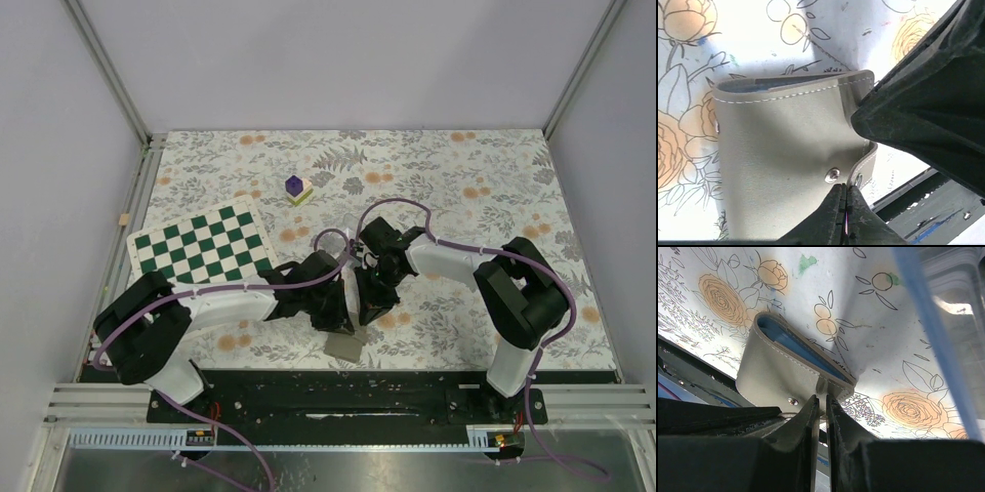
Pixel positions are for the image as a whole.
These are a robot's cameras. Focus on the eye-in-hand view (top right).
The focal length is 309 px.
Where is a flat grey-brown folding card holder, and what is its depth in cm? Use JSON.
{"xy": [781, 156], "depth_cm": 13.2}
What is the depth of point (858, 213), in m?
0.103
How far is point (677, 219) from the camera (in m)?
0.141
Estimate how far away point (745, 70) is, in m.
0.124
